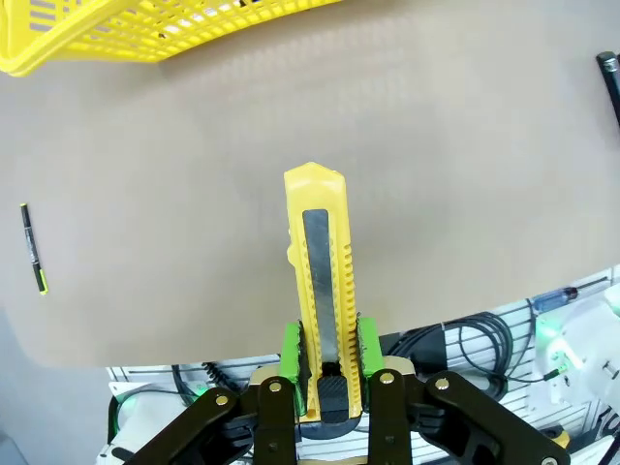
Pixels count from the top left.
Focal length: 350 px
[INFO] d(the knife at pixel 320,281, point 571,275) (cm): 37.8
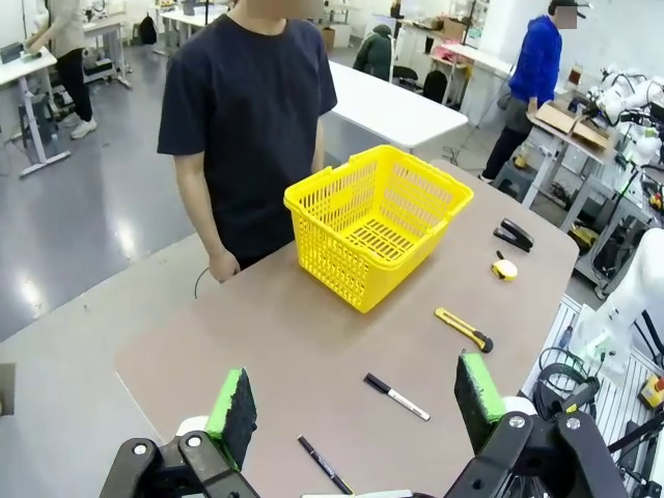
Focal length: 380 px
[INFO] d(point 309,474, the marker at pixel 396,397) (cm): 20.5
